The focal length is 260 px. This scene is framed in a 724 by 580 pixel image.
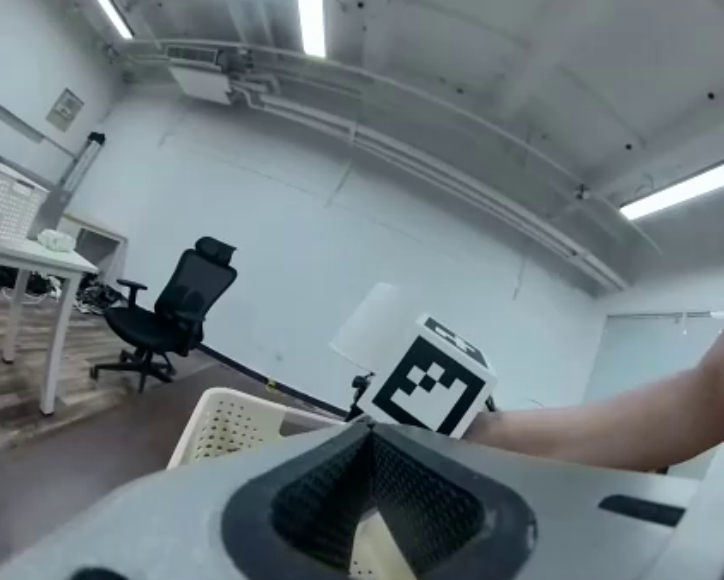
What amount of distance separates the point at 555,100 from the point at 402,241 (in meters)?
2.256

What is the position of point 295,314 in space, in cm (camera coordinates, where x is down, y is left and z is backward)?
(26.2, 70.0, -267.7)

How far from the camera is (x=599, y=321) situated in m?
2.705

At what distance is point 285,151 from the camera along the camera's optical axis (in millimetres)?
2888

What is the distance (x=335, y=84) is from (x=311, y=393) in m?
3.501

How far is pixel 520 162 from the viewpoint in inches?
100.04

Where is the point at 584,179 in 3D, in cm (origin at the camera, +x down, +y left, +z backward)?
(-140.7, -276.1, -248.4)

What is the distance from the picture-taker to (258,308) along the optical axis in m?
2.656

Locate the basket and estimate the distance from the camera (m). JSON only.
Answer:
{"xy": [230, 419], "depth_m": 0.245}

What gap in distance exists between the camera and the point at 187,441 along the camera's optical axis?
0.156 meters

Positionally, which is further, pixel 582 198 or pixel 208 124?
pixel 208 124

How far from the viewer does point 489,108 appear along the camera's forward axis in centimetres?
243.1

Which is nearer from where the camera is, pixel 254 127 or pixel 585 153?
pixel 585 153

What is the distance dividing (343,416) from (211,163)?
3.383m

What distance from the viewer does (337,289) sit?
2.737 metres

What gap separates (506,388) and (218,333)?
11.060ft

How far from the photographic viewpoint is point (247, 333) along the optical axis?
8.593ft

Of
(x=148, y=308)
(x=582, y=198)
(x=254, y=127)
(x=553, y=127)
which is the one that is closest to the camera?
(x=582, y=198)
